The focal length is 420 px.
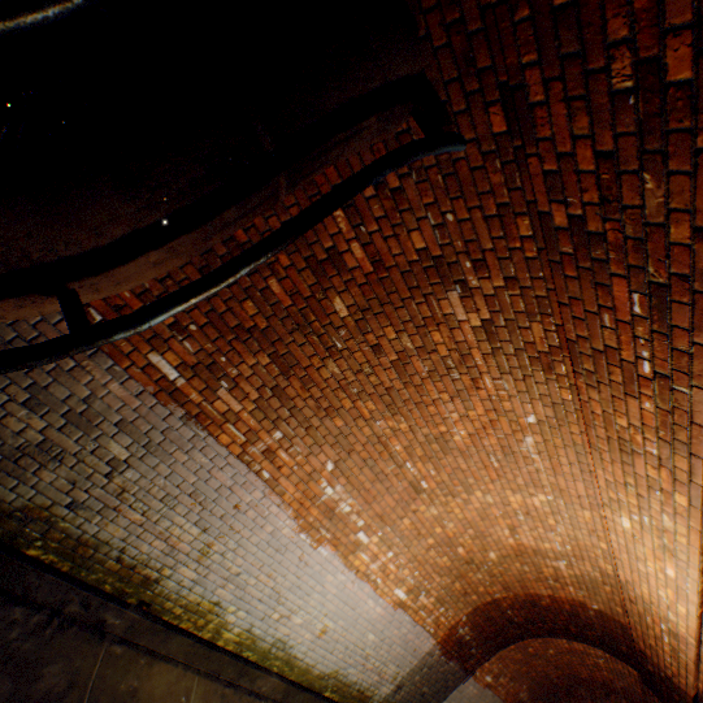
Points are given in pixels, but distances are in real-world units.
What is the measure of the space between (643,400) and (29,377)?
409 centimetres

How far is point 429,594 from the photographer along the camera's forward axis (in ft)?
21.7

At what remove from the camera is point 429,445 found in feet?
15.3

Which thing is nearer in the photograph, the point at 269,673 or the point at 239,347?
the point at 239,347

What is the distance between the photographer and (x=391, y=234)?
2956mm

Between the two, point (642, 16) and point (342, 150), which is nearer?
point (642, 16)

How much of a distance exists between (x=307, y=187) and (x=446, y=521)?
15.6 feet

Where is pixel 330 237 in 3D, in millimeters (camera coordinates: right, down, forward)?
(-155, -853, 3082)

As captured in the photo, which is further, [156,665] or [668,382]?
[156,665]

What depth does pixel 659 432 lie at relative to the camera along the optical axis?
8.44 ft

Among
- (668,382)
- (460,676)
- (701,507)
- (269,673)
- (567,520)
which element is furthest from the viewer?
(460,676)

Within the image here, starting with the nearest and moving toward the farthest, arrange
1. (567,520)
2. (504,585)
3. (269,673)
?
(567,520) → (269,673) → (504,585)

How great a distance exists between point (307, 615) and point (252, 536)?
1.77 meters

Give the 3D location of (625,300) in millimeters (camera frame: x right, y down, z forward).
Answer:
(1396, -259, 2093)

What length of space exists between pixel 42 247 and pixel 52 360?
1.48ft

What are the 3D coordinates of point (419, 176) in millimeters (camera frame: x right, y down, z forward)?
(421, -1094, 2565)

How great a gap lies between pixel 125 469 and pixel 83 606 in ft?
4.36

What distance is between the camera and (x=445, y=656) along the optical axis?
25.4ft

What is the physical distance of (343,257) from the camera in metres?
3.19

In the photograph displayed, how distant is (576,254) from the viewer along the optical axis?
2.15 metres

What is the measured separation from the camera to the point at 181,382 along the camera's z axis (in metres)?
3.50

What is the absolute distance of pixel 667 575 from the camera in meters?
3.86

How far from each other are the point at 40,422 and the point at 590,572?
22.0ft
